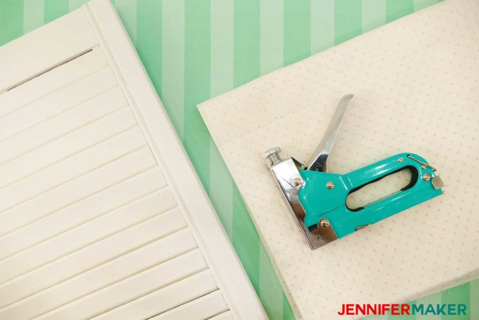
the oval hole in staple gun handle real width: 2 centimetres
the oval hole in staple gun handle real-world length: 8 centimetres
